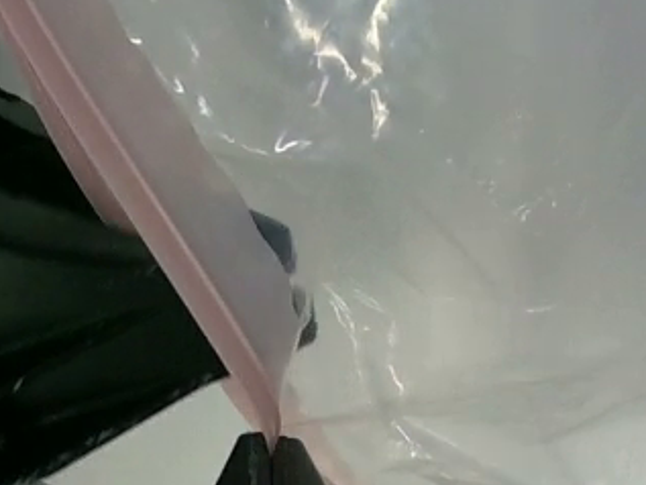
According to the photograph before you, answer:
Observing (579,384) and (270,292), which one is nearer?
(270,292)

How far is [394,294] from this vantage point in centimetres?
35.8

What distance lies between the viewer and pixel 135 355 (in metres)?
0.17

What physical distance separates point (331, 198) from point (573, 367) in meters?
0.13

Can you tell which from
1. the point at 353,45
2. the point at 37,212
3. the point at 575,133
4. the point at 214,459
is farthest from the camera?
the point at 214,459

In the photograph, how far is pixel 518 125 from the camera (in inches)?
12.85

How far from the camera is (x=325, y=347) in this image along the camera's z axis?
37.2cm

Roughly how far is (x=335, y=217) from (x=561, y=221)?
0.319ft

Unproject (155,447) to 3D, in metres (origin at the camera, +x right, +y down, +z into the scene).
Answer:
(-0.095, 0.116, 0.440)

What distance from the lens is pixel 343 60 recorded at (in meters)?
0.35

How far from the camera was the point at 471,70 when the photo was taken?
331 millimetres

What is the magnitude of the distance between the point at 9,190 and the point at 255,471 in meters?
0.08

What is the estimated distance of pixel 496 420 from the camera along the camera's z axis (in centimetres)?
34.2

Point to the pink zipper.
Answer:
(131,155)

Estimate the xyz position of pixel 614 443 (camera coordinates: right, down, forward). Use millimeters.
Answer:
(119, 82, 322)

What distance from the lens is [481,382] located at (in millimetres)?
343

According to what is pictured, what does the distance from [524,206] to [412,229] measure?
1.89 inches
